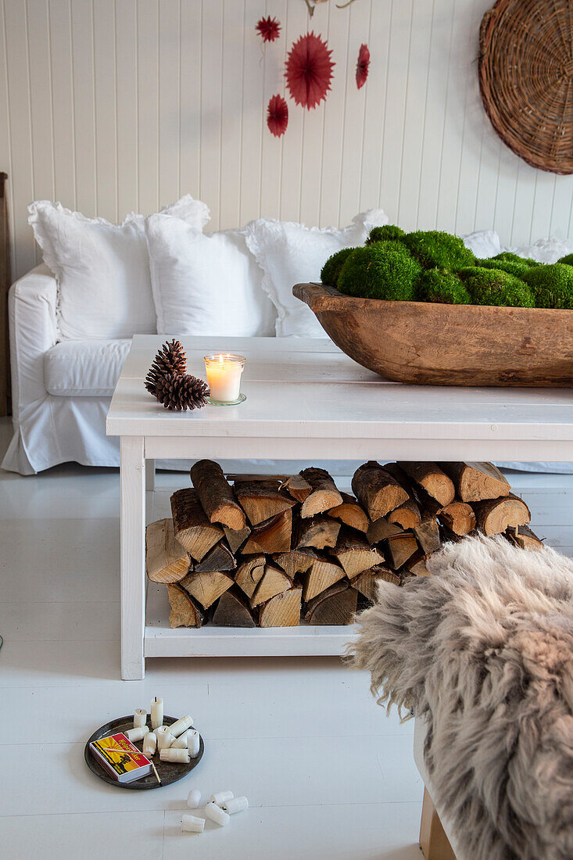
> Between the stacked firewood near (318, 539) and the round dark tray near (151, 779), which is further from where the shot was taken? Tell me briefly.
The stacked firewood lies farther out.
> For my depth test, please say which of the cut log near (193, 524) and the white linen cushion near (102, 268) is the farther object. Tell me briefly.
The white linen cushion, by depth.
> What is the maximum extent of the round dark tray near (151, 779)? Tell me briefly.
I make the round dark tray near (151, 779) about 0.22 m.
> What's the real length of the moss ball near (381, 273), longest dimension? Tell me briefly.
Maybe 0.18 m.
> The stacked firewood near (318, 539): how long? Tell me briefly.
Somewhere around 0.85 m.
